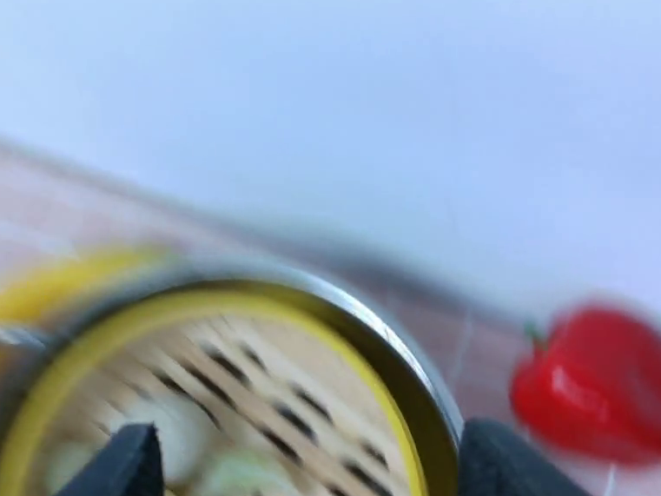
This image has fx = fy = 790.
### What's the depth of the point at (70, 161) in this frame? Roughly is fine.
54 centimeters.

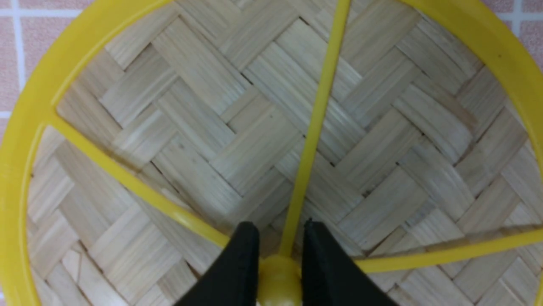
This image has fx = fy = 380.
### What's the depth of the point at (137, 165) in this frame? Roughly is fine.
13 centimeters.

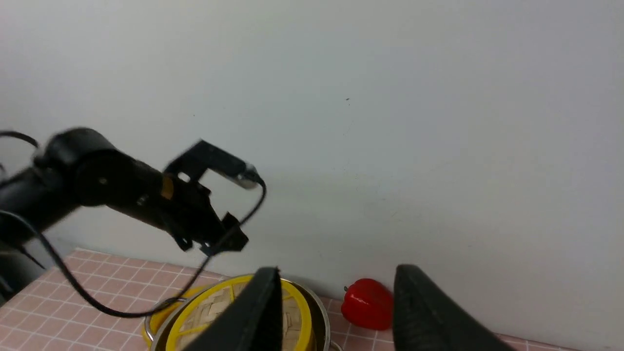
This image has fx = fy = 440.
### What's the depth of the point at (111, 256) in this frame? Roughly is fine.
101 centimeters.

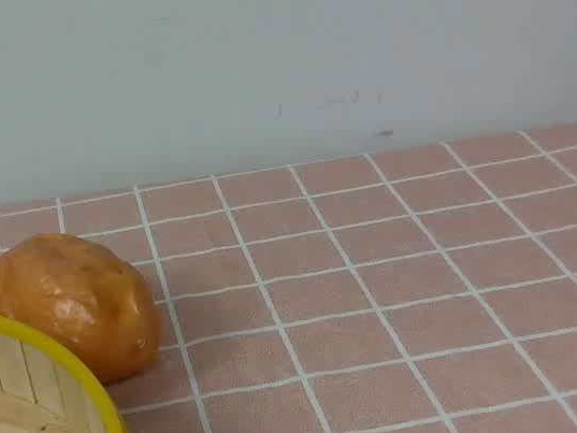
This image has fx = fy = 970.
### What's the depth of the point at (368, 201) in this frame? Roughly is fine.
56 centimeters.

